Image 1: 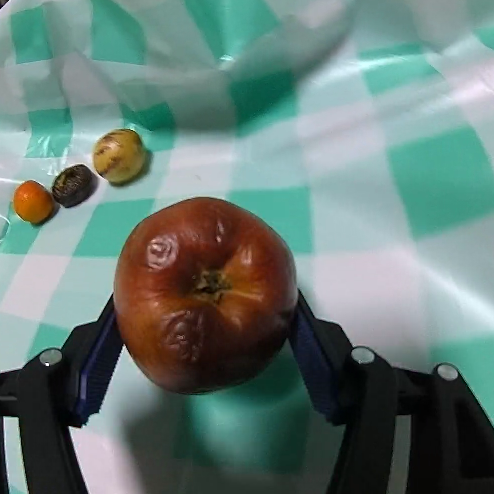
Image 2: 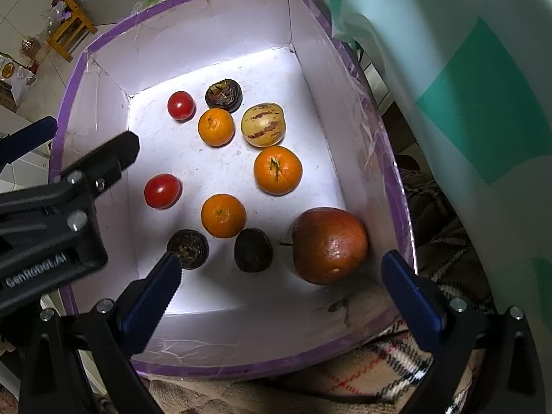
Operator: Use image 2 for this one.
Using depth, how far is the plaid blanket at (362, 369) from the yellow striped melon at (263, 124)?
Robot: ~0.209 meters
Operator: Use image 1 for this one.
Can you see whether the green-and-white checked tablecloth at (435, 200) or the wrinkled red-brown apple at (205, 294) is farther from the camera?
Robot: The green-and-white checked tablecloth
